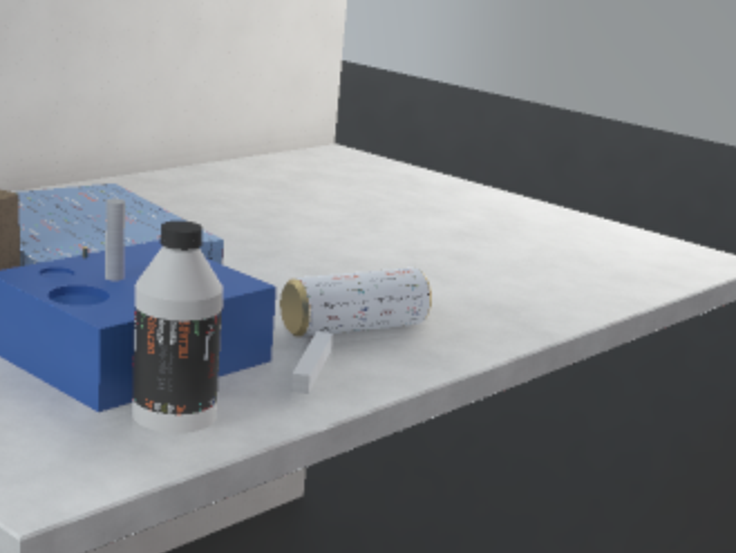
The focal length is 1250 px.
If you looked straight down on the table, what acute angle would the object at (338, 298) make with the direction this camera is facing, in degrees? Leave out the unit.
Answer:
58
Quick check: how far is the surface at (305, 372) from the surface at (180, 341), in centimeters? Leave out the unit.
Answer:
14.6
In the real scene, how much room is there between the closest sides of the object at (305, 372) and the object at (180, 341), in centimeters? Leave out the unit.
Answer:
7.6
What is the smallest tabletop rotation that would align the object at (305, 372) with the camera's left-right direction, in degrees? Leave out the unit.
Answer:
81
